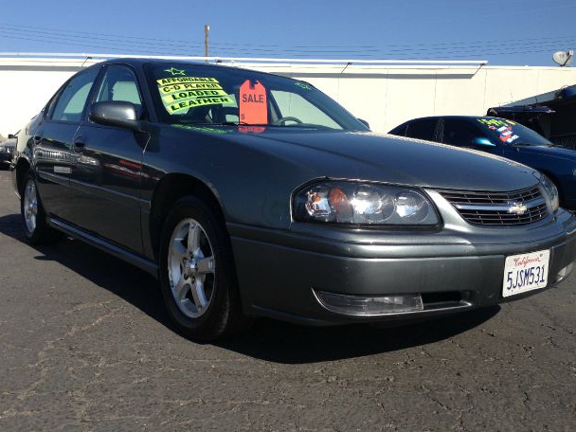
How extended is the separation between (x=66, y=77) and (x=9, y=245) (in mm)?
17261

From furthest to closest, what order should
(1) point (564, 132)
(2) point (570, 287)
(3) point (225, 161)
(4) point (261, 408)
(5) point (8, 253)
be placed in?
(1) point (564, 132) → (5) point (8, 253) → (2) point (570, 287) → (3) point (225, 161) → (4) point (261, 408)

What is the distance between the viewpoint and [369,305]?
97.6 inches

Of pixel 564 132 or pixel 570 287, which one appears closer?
pixel 570 287

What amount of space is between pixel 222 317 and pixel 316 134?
118 centimetres

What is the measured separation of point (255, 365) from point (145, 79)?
1.95m

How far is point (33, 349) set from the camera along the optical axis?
117 inches

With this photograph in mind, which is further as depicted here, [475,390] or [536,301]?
[536,301]

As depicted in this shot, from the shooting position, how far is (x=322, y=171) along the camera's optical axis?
256 cm

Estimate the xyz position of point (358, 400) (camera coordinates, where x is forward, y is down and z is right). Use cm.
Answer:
(246, 75, 29)

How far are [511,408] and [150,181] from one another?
210 cm

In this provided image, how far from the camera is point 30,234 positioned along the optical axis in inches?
215

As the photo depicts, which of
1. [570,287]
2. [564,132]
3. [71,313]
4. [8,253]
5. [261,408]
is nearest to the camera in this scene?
[261,408]

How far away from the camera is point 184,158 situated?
308 cm

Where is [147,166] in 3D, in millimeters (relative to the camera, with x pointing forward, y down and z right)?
(3333, -275, -778)

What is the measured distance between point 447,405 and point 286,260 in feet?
2.86

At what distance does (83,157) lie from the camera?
160 inches

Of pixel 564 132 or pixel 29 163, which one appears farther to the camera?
pixel 564 132

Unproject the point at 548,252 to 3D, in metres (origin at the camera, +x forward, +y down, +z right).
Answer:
(2.86, 0.17, 1.23)

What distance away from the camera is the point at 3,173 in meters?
15.9

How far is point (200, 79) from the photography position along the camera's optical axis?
3.86m

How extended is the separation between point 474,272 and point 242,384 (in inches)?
43.2

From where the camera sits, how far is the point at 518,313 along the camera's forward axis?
3711mm
